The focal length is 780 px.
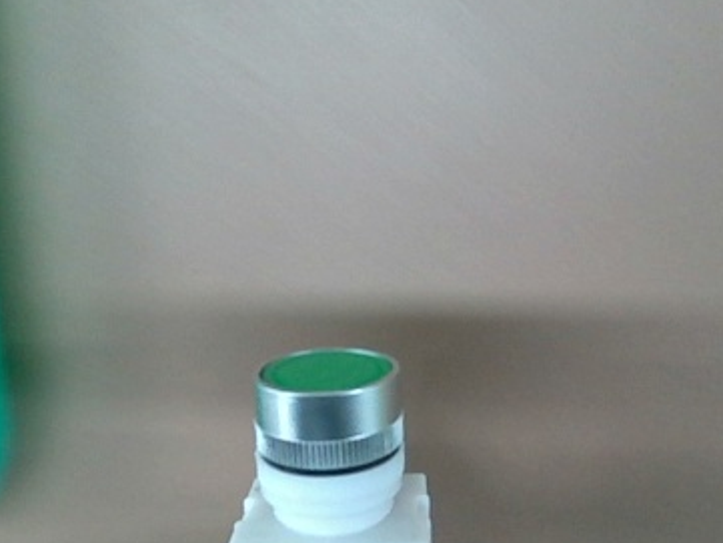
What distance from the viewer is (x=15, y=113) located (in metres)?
0.220

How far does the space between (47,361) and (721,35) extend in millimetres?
212

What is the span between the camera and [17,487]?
0.234 metres

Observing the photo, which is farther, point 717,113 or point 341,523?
point 717,113

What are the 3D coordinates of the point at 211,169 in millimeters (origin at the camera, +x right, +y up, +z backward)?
(-42, 28, -222)

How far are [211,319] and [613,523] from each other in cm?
13.8

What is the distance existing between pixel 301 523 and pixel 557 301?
0.115m

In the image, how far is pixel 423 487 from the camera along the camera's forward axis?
0.518 ft

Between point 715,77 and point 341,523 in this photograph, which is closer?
point 341,523

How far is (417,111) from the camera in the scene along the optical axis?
219 mm

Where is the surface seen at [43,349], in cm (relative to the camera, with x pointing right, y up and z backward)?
(-9.3, -2.3, -22.9)

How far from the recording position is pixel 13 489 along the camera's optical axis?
0.235 meters

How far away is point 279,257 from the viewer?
22.5cm

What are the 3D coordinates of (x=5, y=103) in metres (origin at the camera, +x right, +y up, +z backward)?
(-0.098, 0.046, -0.220)

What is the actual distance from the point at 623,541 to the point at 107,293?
17.4cm

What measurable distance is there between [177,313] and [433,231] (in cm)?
7.8

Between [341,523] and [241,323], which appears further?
[241,323]

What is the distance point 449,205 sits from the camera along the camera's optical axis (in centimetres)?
22.2

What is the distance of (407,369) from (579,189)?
71 mm

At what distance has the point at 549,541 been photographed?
23.3cm

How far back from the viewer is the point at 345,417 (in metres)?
0.137
